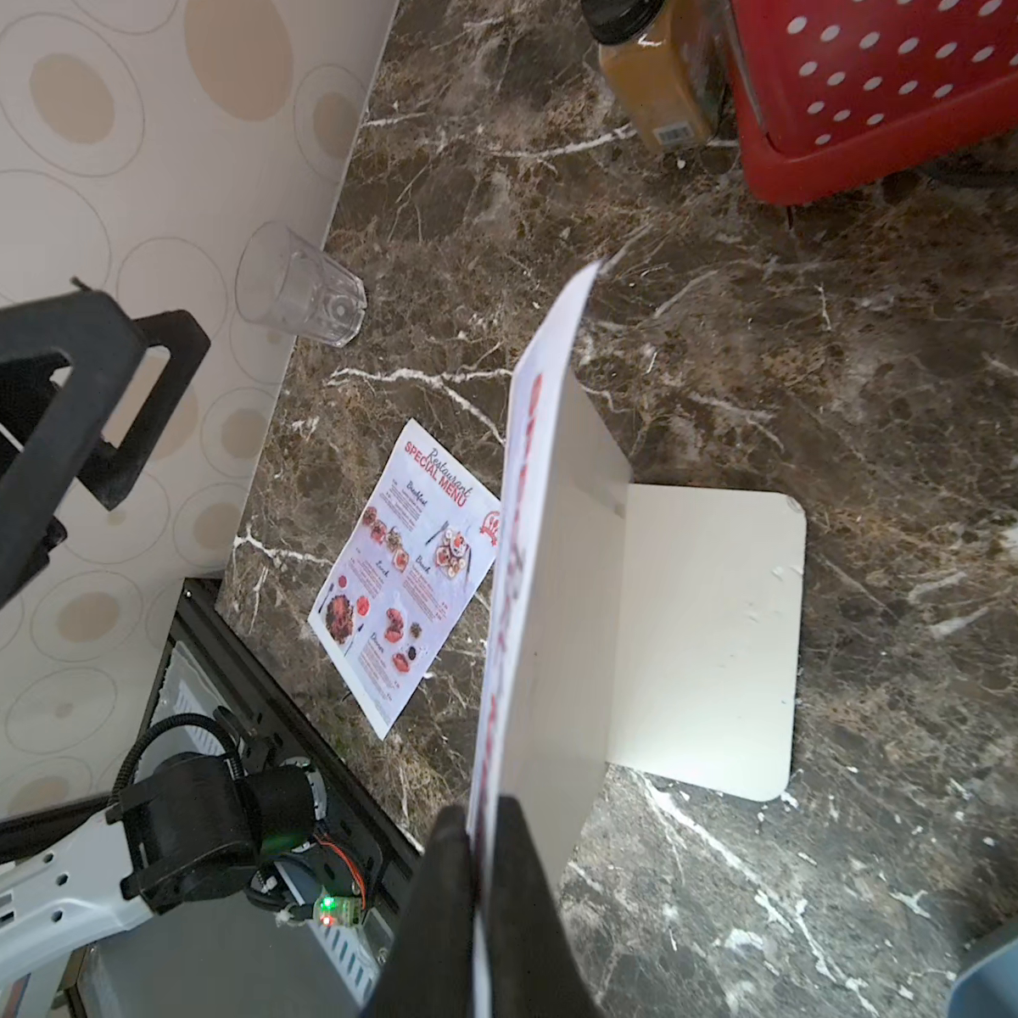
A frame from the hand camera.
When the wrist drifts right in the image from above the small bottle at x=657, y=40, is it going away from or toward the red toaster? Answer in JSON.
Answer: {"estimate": "toward"}
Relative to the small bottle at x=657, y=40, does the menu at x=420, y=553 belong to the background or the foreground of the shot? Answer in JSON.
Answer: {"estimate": "the background"}
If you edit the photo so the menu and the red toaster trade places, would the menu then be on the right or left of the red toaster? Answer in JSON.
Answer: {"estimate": "right"}
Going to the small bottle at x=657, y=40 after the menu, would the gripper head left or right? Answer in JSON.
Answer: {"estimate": "right"}
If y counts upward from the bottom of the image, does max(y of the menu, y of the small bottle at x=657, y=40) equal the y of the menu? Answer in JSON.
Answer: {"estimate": "no"}
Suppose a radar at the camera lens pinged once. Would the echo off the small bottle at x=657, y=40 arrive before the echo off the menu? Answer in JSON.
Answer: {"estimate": "yes"}
